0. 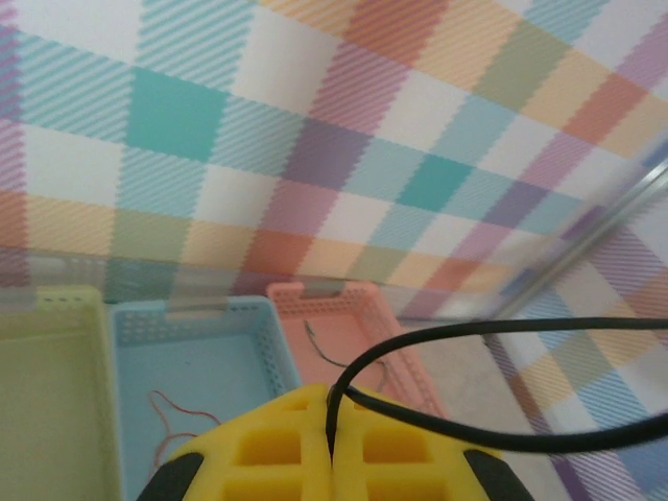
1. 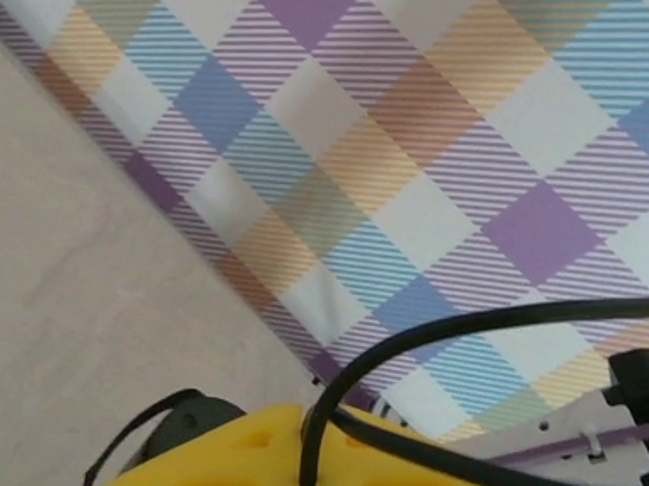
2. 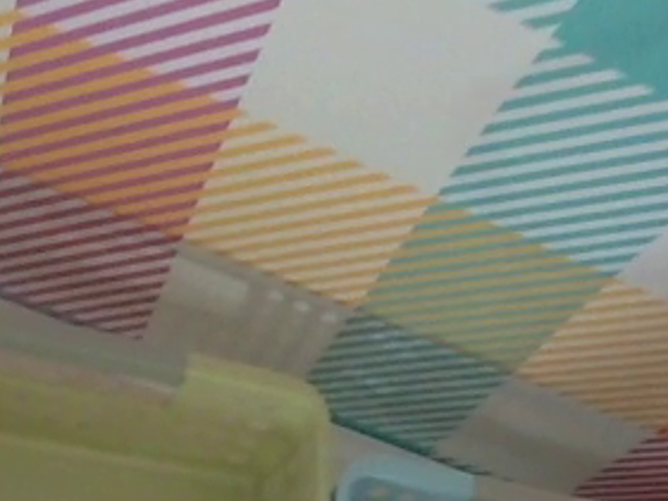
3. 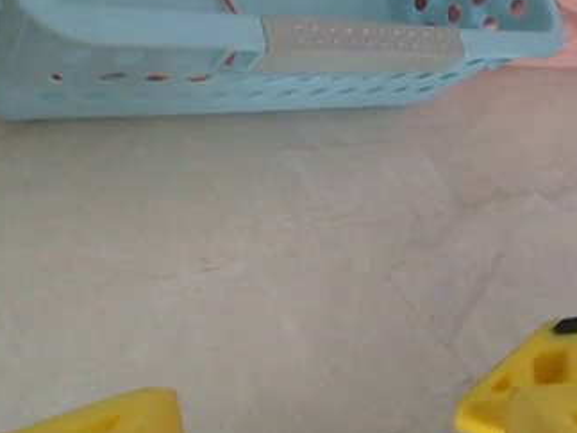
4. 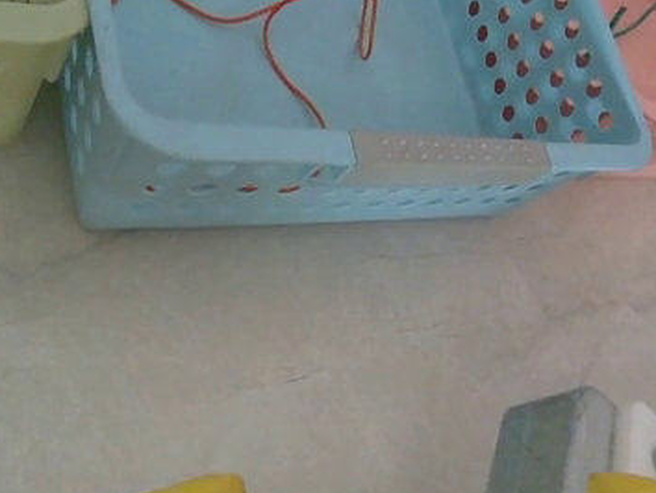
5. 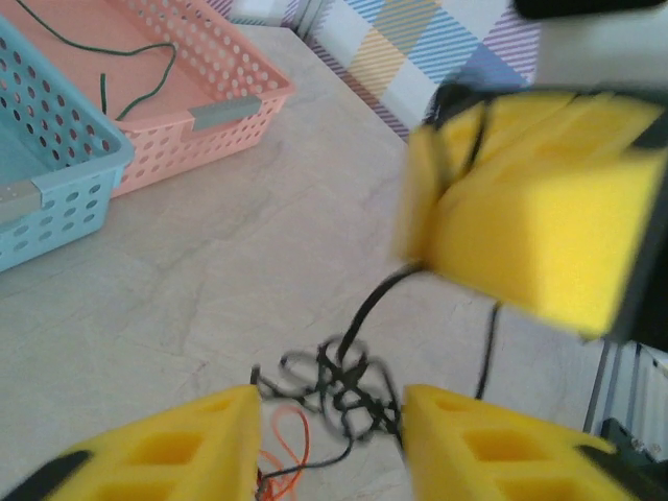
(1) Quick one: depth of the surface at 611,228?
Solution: I'd estimate 6.7 cm.
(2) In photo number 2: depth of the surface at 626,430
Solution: That's 48.3 cm.
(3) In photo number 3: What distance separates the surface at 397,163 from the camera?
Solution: It's 31.7 cm away.
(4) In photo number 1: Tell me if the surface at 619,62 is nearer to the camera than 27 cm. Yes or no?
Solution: no
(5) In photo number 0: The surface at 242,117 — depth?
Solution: The surface at 242,117 sits about 43.4 cm away.
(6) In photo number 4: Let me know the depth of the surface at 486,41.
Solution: 34.6 cm.
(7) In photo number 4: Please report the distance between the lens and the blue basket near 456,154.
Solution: 22.1 cm, roughly.
